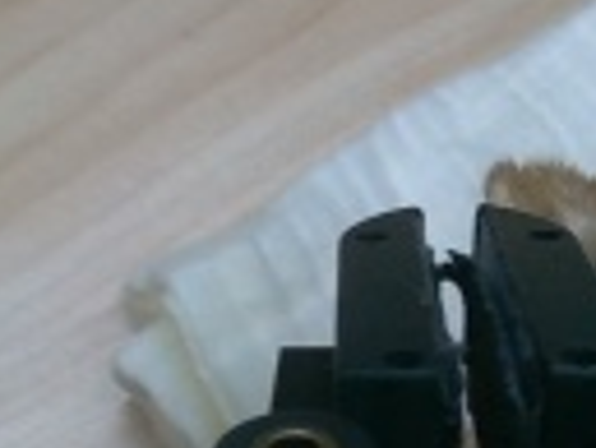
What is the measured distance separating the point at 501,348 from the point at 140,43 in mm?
138

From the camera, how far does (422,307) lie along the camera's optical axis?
92 millimetres

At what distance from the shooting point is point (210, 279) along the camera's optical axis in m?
0.167

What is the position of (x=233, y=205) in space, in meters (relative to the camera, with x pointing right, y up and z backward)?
(-0.012, 0.003, -0.189)

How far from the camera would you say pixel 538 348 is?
0.083m

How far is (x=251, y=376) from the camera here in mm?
156

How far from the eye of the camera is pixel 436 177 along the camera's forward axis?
18.7 centimetres

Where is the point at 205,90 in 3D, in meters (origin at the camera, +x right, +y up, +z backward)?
(-0.018, 0.026, -0.207)

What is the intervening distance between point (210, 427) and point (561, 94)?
100 mm

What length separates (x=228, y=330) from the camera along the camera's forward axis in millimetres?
162

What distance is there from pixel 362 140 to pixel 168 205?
0.126ft

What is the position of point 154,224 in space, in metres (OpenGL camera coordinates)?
(-0.025, 0.000, -0.185)

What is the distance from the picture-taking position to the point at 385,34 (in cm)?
22.1

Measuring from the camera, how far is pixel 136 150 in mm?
196

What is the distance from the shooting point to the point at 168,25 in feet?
0.713
